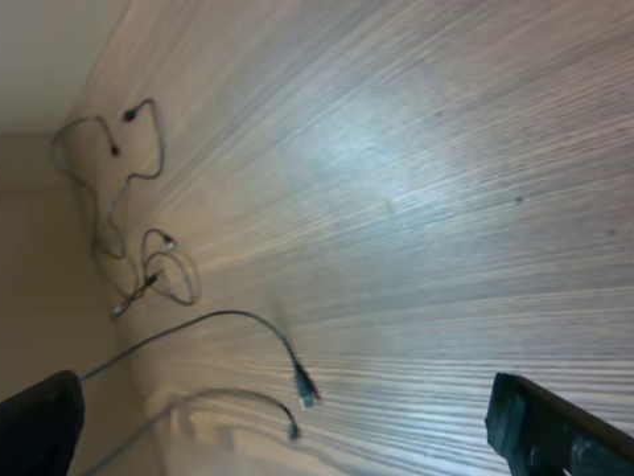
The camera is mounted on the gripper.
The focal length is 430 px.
> Next: the spot at (350, 271) or the spot at (535, 44), which is closer to the camera?
The spot at (535, 44).
> Could you estimate how far the spot at (346, 146) is from the camera? I need it in cm. No need to be exact.
37 cm.
> how far away is the spot at (312, 198) from the camera in this shot
I need it in cm. No need to be exact.
42 cm.
> distance camera the spot at (522, 303)
I need it in cm. No need to be exact.
30 cm.
